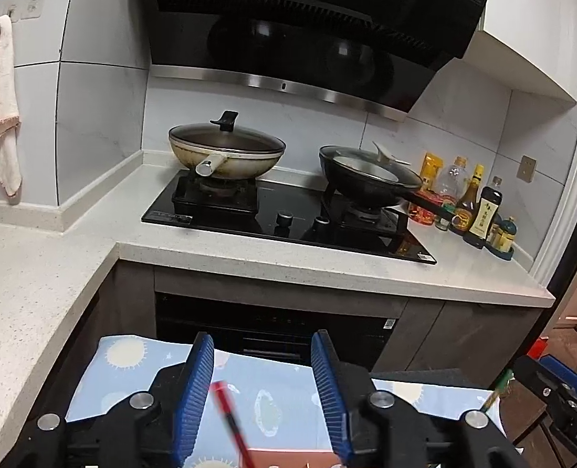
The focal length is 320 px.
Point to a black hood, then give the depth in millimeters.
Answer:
[307, 9], 702 millimeters

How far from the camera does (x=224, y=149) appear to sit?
74.6 cm

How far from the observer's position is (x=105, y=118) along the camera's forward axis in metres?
0.71

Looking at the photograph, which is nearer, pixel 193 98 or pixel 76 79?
pixel 76 79

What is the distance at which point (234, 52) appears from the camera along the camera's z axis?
88.1 cm

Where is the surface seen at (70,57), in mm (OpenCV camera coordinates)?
(-416, -360, 459)

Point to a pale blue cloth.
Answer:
[134,386]

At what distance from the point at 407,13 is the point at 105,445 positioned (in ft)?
3.06

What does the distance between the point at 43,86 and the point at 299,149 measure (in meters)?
0.87

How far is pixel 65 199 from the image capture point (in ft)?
1.89

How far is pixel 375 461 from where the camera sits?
60 mm

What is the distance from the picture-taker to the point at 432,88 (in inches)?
42.81

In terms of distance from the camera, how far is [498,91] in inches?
43.26

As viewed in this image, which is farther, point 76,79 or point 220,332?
point 220,332

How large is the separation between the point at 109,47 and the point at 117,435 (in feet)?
2.81

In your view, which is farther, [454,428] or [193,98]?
[193,98]

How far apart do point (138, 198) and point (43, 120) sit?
0.36m

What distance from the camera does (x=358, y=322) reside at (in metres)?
0.76

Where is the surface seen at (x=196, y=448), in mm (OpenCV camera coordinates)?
(-107, 260, 315)
